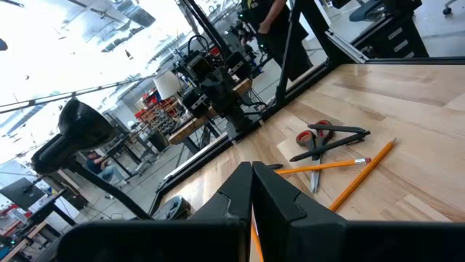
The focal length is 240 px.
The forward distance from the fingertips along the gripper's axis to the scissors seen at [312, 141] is 336 millimetres.
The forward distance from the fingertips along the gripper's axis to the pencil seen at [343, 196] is 171 millimetres.
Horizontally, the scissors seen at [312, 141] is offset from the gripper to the right.
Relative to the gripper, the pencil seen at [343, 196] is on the right.
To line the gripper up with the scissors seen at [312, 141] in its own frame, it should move 144 millimetres to the right and 119 millimetres down.
